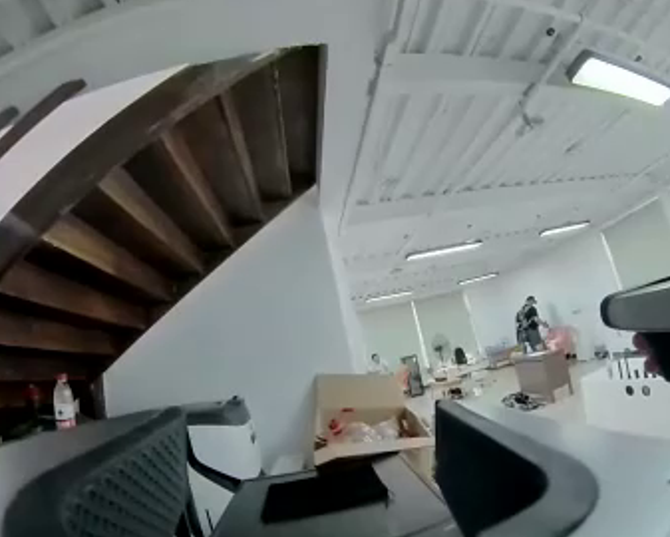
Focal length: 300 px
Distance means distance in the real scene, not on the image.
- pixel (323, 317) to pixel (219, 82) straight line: 1.5 m
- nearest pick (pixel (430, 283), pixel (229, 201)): pixel (229, 201)
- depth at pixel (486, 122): 1.9 m
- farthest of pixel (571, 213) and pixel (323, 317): pixel (571, 213)
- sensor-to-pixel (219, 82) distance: 0.9 m
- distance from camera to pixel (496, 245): 4.5 m
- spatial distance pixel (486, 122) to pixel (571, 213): 3.5 m
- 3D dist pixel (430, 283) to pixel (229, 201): 4.0 m
